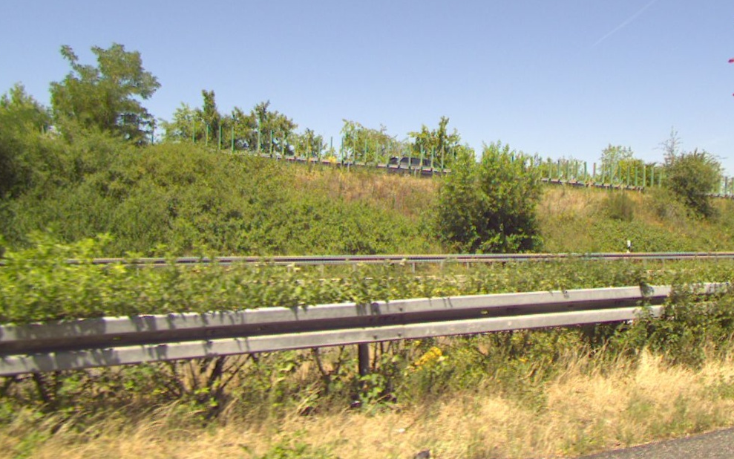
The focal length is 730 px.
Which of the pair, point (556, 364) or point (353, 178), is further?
point (353, 178)

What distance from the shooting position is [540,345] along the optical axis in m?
6.48

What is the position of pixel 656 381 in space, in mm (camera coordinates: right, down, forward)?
(2528, 1272, 6385)

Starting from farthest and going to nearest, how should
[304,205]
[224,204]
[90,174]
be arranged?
[304,205] → [224,204] → [90,174]

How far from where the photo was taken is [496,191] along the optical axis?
3242 centimetres

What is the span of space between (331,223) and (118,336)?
87.3 ft

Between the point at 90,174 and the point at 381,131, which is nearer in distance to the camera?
the point at 90,174

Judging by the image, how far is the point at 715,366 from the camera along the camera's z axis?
7.11m

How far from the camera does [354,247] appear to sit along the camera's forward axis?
30997 mm

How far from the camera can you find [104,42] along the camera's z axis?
32.4 metres

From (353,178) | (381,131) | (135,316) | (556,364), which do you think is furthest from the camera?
(381,131)

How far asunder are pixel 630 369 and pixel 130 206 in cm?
2346

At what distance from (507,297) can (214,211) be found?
24.2 meters

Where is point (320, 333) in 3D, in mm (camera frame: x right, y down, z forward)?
(-340, 735, 5441)

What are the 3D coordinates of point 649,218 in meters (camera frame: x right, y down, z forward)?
(16.20, -0.62, 41.76)

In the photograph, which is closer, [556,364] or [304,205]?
[556,364]

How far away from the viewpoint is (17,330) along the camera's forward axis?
4421 millimetres

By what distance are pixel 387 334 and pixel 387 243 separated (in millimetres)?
25515

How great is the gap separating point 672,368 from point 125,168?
994 inches

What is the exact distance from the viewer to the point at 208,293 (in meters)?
5.24

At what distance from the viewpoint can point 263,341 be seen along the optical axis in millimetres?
5171

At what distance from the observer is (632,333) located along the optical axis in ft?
22.7

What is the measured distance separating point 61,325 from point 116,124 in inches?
1266
